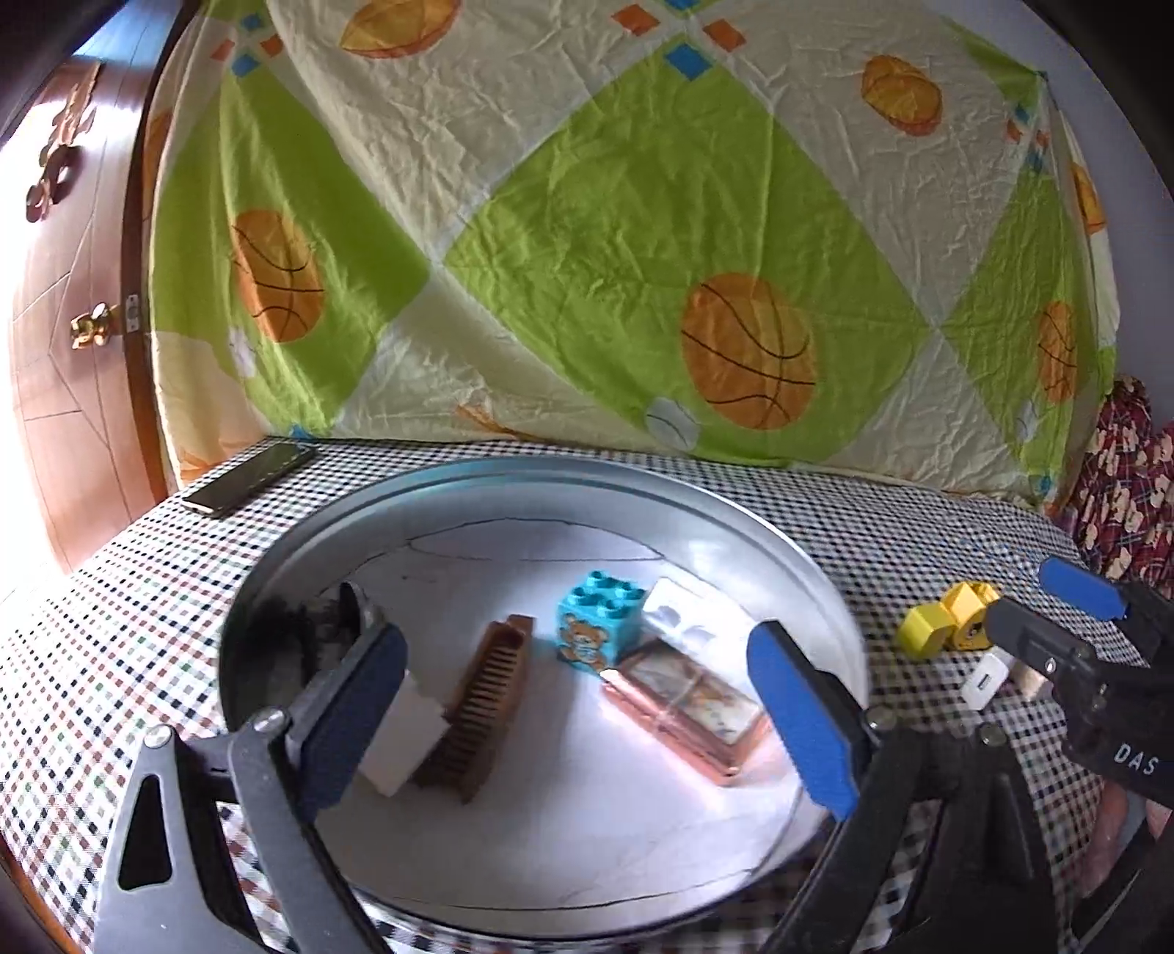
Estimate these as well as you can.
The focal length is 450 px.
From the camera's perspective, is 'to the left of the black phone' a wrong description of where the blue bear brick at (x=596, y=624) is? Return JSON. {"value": "yes"}
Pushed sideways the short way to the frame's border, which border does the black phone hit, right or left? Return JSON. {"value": "left"}
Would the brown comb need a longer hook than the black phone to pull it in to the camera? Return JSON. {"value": "no"}
